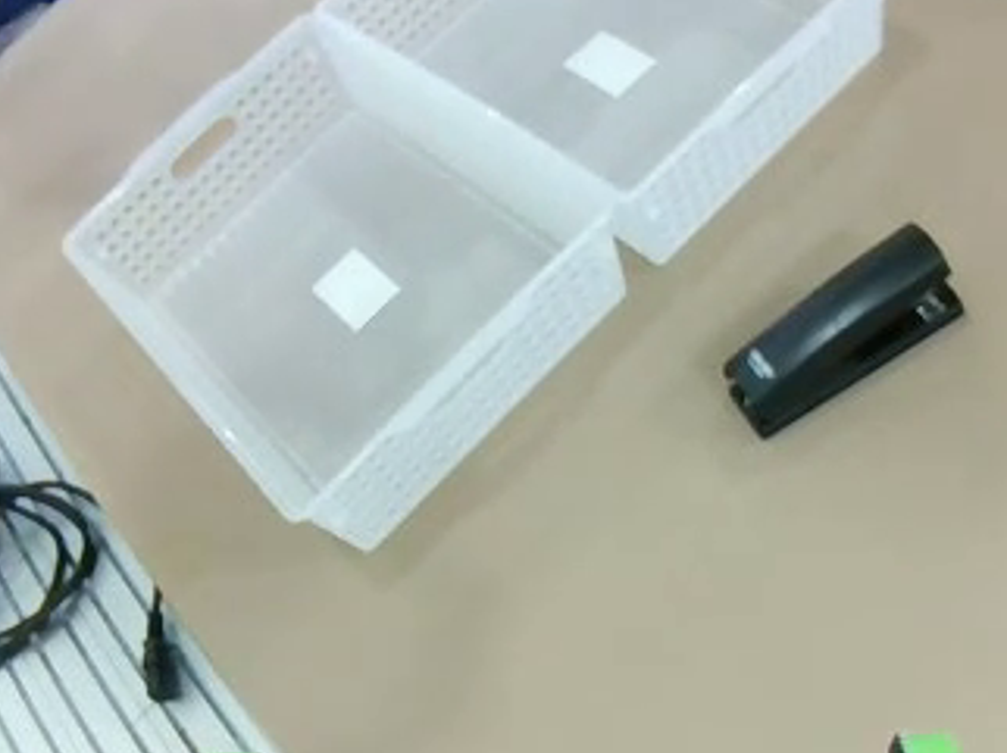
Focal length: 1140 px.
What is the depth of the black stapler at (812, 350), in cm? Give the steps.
True size: about 11.6 cm
Edge pixels: (735, 402), (945, 262)
Size in pixels = sqrt((945 - 735)^2 + (402 - 262)^2) = 252 px
Distance = focal length * true size / size in pixels = 1140 * 11.6 / 252 = 52.5 cm
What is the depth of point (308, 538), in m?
0.585
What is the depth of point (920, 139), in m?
0.577
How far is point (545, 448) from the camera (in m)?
0.565
